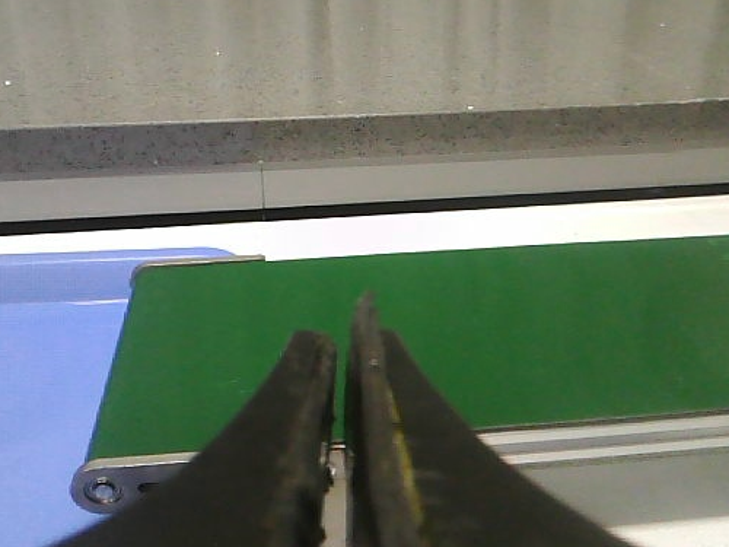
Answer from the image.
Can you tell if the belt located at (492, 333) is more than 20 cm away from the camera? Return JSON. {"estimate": true}
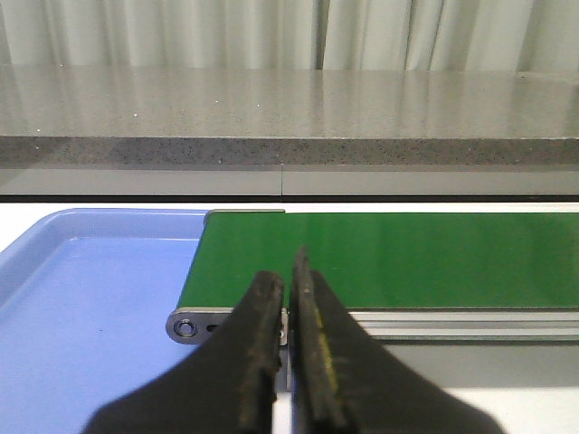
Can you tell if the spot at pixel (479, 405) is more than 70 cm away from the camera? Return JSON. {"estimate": false}
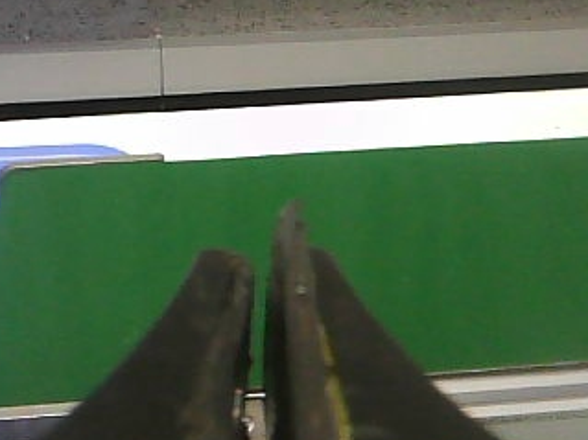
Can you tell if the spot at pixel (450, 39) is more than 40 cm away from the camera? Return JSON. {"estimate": true}
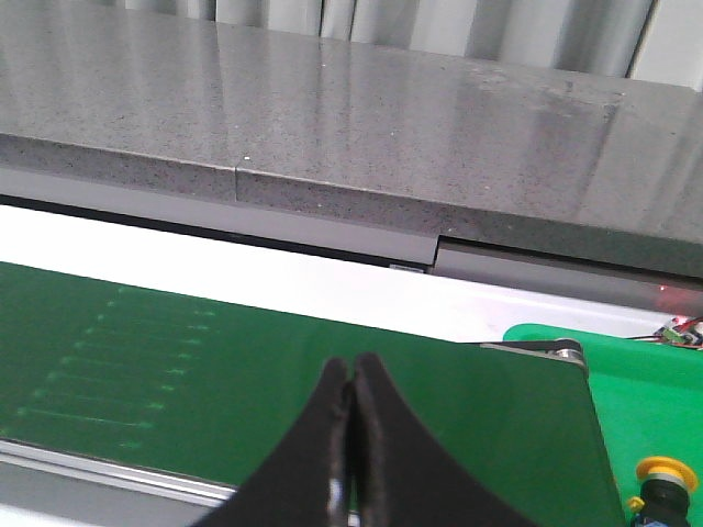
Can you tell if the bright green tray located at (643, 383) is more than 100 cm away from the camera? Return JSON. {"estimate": false}
